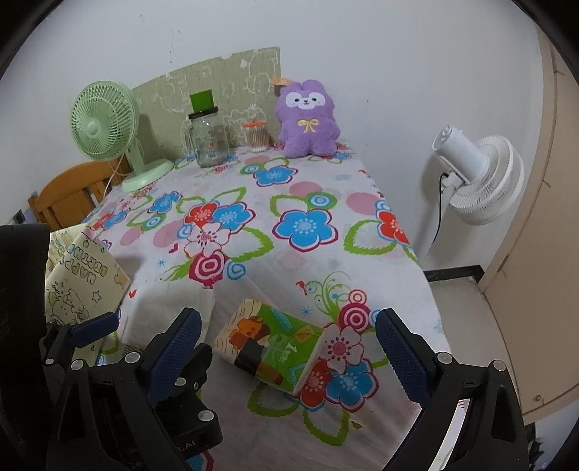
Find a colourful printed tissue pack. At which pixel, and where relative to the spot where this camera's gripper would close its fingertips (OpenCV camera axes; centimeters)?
(271, 347), offset (-1.2, 3.3, 1.6)

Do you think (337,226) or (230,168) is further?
(230,168)

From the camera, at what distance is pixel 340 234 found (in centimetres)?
26.1

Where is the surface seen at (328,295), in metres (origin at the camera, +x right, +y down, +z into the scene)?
(0.038, 0.043, 0.200)

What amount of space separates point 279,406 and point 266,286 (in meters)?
0.113

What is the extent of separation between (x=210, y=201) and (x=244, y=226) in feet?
0.361

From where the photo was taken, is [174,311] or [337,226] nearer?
[174,311]

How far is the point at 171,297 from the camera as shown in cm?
17.7

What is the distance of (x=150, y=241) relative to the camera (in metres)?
0.292

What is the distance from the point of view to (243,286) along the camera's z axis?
0.216 m

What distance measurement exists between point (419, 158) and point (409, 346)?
70.5cm

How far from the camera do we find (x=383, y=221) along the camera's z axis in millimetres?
273

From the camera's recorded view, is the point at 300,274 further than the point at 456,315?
No

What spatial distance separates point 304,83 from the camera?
45.0 cm

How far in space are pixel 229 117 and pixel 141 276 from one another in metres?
0.494

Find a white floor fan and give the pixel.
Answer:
[477, 170]

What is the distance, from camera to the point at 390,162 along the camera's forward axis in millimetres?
601

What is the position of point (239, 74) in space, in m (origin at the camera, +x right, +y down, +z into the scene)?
(-0.125, -0.455, 0.445)

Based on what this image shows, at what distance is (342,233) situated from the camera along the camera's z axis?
262mm
